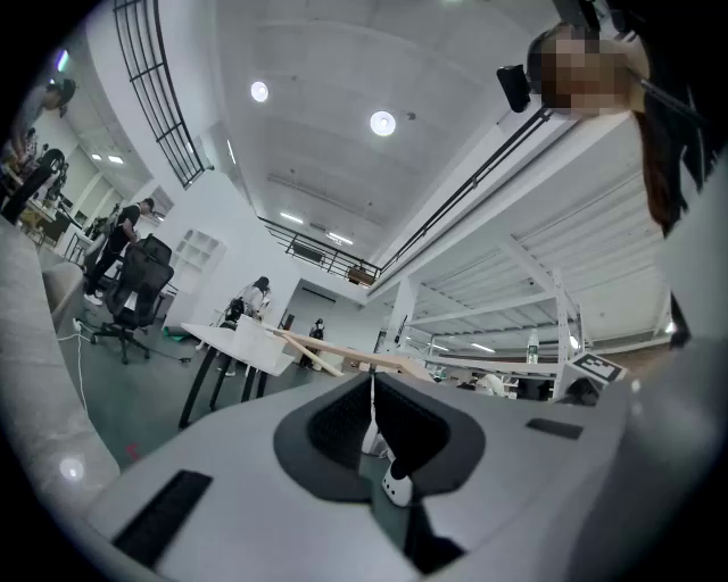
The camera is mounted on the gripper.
What's the 3D distance the spot at pixel x=503, y=155 to the spot at pixel x=393, y=154? Use a full sentence.
The actual distance between the spot at pixel x=503, y=155 and the spot at pixel x=393, y=154 is close to 3.21 m.
What's the 3D distance the spot at pixel x=267, y=179 to the spot at pixel x=370, y=292? Use a full sentence.
The actual distance between the spot at pixel x=267, y=179 and the spot at pixel x=370, y=292 is close to 6.50 m.
What's the 3D distance the spot at pixel x=240, y=263 to the spot at pixel x=294, y=190? Use a full sentence.
The actual distance between the spot at pixel x=240, y=263 and the spot at pixel x=294, y=190 is close to 4.99 m.
Which would the camera see as farther away: the spot at pixel x=370, y=292 or the spot at pixel x=240, y=263? Use a full sentence.
Measured from the camera, the farther of the spot at pixel x=370, y=292 and the spot at pixel x=240, y=263 is the spot at pixel x=370, y=292.
